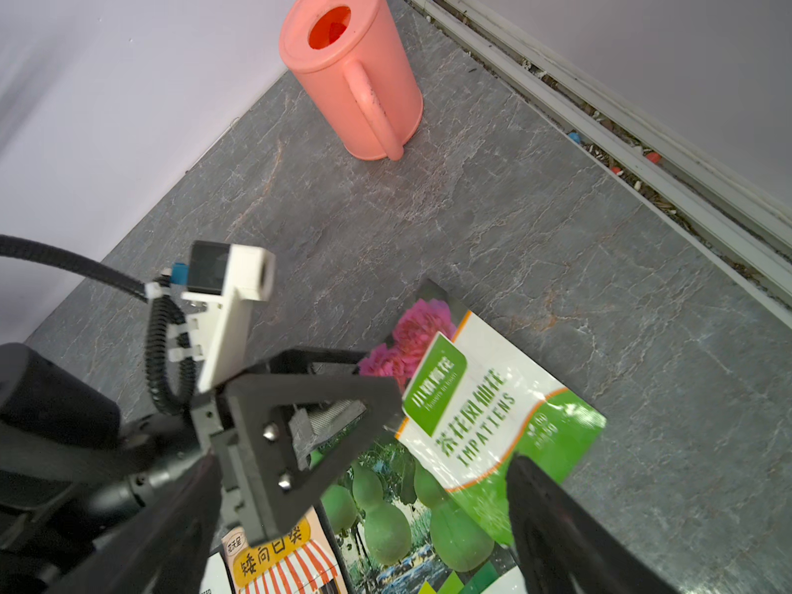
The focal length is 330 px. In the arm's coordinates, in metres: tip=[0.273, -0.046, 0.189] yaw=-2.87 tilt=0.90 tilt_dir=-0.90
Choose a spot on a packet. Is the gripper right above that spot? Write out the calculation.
Packet: pixel (488, 409)
Where the gripper would land: (469, 441)
Gap right in the image ≈ 0.018 m
Gap up in the image ≈ 0.021 m
Image right, in the arm's axes = (cos(yaw), sin(yaw)) = (cos(-2.87), sin(-2.87)) = (-0.963, -0.268)
Image up, in the arm's axes = (-sin(yaw), cos(yaw)) = (0.268, -0.963)
Move = gap right × image right + gap up × image up = 0.018 × (-0.963, -0.268) + 0.021 × (0.268, -0.963) = (-0.012, -0.025) m
Target = tip + move = (0.273, -0.046) + (-0.012, -0.025) = (0.261, -0.071) m
Distance to move = √((-0.012)² + (-0.025)²) = 0.028 m
Lined up (within 0.02 m)? 0.028 ≥ 0.02, so no
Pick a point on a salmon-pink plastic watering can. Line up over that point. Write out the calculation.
Salmon-pink plastic watering can: pixel (339, 42)
Where the gripper would land: (469, 441)
Gap right in the image ≈ -0.047 m
Gap up in the image ≈ 0.260 m
Image right, in the arm's axes = (cos(yaw), sin(yaw)) = (cos(-2.87), sin(-2.87)) = (-0.963, -0.268)
Image up, in the arm's axes = (-sin(yaw), cos(yaw)) = (0.268, -0.963)
Move = gap right × image right + gap up × image up = -0.047 × (-0.963, -0.268) + 0.260 × (0.268, -0.963) = (0.115, -0.238) m
Target = tip + move = (0.273, -0.046) + (0.115, -0.238) = (0.388, -0.284) m
Distance to move = √(0.115² + (-0.238)²) = 0.264 m
Already lined up (within 0.02 m)? 0.264 ≥ 0.02, so no
